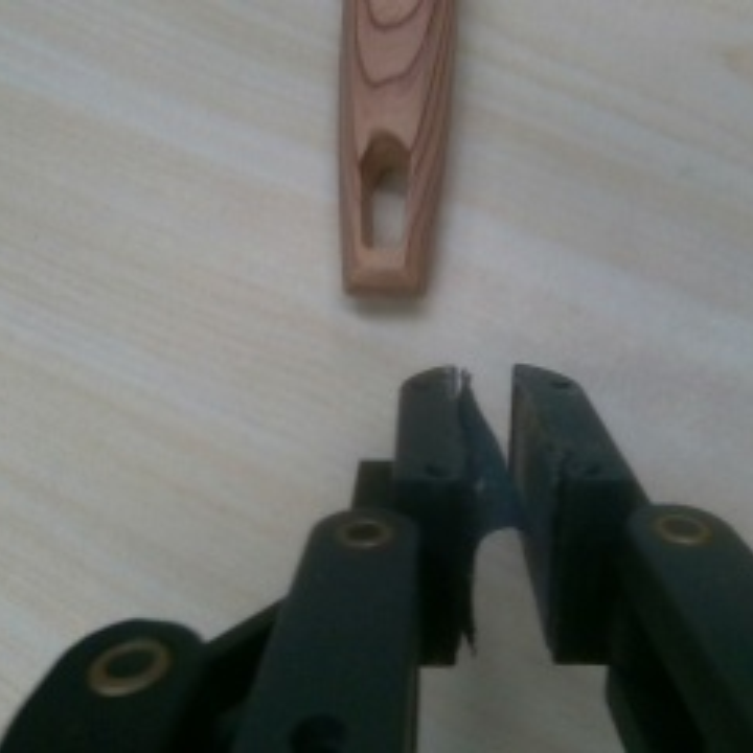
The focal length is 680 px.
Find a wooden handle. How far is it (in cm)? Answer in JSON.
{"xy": [396, 42], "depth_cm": 13.5}
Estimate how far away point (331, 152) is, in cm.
15.1
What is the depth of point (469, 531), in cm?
7.5
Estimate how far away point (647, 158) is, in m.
0.144
